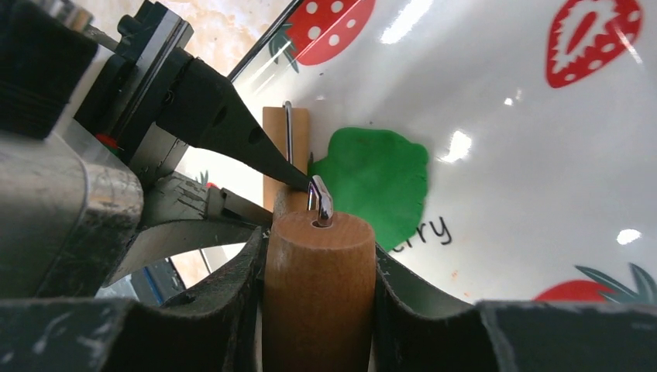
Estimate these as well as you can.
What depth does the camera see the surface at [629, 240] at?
~14.3 cm

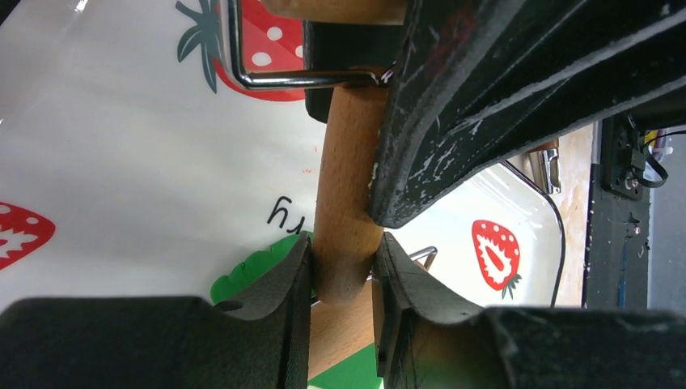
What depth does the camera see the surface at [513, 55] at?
~6.3 cm

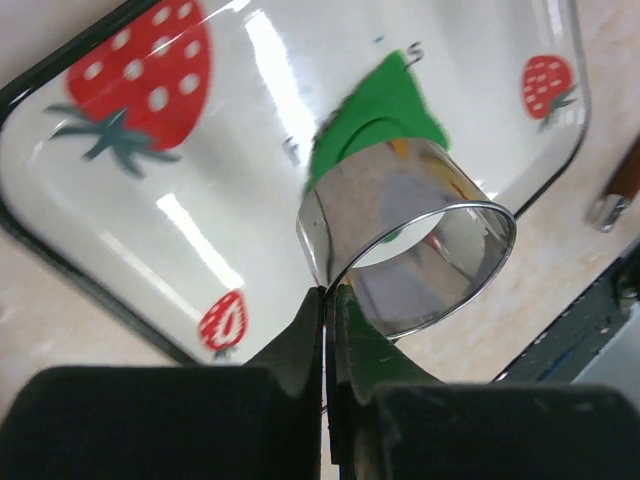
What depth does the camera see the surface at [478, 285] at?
~15.6 cm

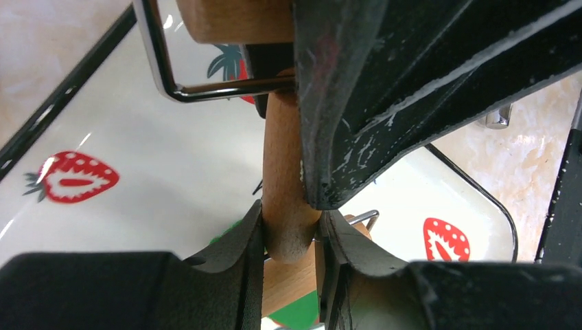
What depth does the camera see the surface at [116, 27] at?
~18.6 cm

